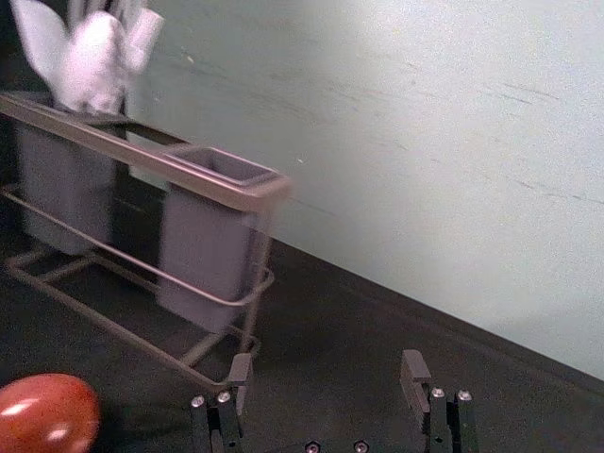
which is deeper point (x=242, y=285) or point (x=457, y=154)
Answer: point (x=457, y=154)
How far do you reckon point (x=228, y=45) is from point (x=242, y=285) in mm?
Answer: 693 millimeters
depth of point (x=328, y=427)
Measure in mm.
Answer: 286 millimeters
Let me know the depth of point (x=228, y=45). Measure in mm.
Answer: 802 millimeters
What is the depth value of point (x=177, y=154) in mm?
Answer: 249 millimeters
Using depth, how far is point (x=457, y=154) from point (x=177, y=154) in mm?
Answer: 580 millimeters
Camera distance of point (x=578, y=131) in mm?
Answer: 599 millimeters
